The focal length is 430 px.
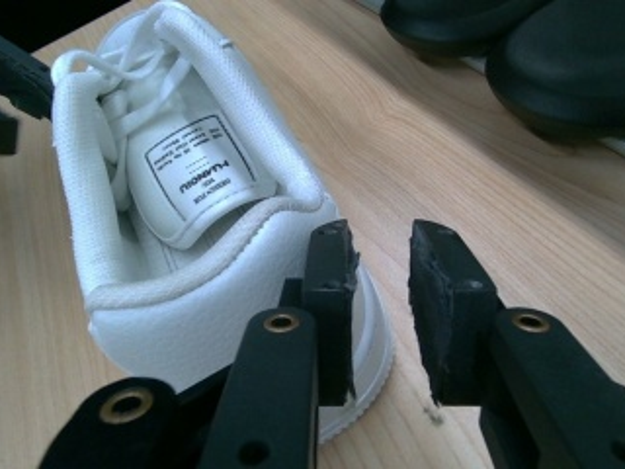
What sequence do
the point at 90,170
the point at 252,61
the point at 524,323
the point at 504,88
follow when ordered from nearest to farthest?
the point at 524,323
the point at 90,170
the point at 504,88
the point at 252,61

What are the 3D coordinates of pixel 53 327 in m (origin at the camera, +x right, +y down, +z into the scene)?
(-0.129, 0.047, 0.223)

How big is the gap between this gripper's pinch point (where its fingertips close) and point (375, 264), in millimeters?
78

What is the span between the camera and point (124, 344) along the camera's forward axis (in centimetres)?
10.5

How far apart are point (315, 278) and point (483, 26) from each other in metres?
0.193

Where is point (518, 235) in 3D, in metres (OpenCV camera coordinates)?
(0.089, 0.000, 0.176)

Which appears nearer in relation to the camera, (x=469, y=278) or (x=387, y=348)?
(x=469, y=278)

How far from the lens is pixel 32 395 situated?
0.670 ft

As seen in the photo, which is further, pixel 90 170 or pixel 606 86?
pixel 606 86

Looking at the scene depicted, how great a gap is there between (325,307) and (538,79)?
0.156 metres

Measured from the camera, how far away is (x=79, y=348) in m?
0.211

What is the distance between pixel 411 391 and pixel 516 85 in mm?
136

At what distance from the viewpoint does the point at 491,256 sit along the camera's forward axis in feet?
0.571

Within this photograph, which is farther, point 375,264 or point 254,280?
point 375,264

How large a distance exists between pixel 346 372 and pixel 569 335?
0.039m

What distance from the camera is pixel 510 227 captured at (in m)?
0.179

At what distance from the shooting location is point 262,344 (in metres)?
0.067

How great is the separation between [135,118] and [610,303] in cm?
19.2

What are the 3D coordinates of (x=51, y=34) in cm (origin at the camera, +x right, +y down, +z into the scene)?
(-26.4, -20.4, 45.2)

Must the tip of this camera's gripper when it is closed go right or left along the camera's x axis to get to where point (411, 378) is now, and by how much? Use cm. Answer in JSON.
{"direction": "right", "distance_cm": 1.9}

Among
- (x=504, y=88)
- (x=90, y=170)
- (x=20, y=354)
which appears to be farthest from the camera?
(x=20, y=354)

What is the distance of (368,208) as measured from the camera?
20.7 cm

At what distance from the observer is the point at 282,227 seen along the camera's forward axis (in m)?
0.089

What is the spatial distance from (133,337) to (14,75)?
152mm

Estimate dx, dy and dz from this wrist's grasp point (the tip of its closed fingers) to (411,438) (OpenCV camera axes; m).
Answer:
(0.017, 0.065, 0.034)

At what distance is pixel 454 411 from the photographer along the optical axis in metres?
0.146

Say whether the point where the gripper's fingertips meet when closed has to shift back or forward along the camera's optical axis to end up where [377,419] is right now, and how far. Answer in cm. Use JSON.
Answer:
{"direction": "forward", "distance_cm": 4.2}
